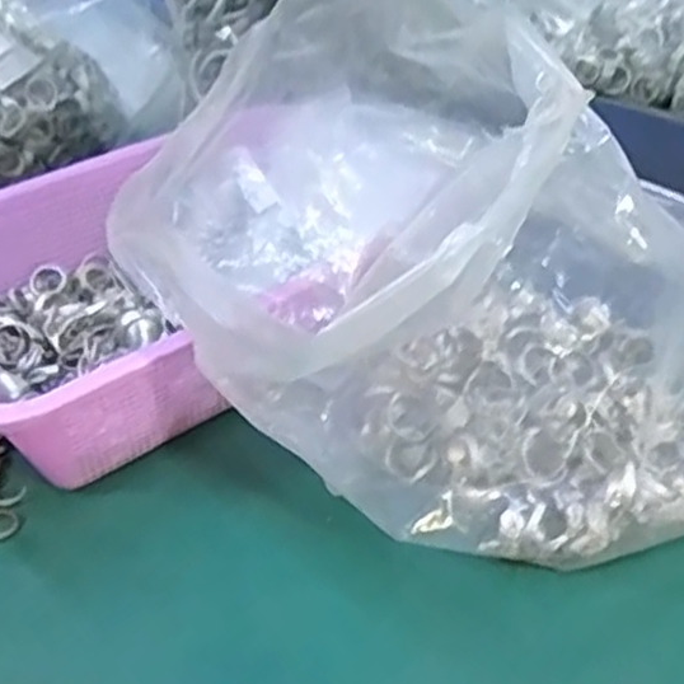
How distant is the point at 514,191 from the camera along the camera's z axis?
315 mm

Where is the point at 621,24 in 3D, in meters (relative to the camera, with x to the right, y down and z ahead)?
(0.214, -0.244, 0.653)

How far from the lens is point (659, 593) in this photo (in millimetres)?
368

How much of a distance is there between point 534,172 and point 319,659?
8.47 inches

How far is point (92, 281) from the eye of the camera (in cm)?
55.5

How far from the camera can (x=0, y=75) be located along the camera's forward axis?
0.682 metres

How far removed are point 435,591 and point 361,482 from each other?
0.062 metres

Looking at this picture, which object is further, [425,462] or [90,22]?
[90,22]

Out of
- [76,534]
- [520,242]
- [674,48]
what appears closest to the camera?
[520,242]

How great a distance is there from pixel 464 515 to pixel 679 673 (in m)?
0.108

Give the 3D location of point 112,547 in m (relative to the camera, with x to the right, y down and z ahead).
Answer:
(-0.106, 0.096, 0.418)

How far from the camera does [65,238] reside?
1.879 feet

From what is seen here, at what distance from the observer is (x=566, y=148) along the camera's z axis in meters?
0.341

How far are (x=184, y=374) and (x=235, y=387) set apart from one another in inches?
3.65

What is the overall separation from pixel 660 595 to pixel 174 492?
0.237 m

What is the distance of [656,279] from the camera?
0.440m

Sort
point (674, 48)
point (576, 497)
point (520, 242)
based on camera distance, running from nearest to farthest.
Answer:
point (520, 242) → point (576, 497) → point (674, 48)

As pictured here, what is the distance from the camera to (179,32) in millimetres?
714

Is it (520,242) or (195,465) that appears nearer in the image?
(520,242)

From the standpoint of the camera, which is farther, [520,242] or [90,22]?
[90,22]

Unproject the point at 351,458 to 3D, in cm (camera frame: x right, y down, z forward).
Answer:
(0.5, 5.6, 42.2)

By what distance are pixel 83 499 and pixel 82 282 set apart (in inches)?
6.22

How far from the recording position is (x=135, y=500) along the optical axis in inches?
17.47
